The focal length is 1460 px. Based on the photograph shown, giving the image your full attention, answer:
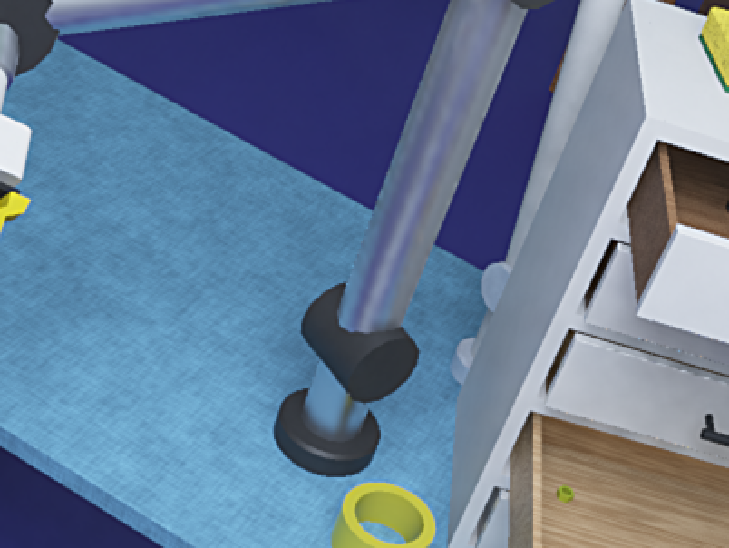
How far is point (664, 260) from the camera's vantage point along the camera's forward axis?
1175 millimetres

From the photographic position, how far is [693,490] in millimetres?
1571

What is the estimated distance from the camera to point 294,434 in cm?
160.5

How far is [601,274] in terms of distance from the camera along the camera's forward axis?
137.6 cm

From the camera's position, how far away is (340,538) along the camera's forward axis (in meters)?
1.512

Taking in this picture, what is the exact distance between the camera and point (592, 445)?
1.559 metres

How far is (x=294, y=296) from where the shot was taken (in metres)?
1.872

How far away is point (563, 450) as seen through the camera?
5.127 feet

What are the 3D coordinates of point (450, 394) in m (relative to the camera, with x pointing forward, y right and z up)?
(1.800, 0.106, -0.149)

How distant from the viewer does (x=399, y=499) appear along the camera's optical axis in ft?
5.107

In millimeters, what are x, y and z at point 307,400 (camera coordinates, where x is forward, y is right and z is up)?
(1617, -63, -140)
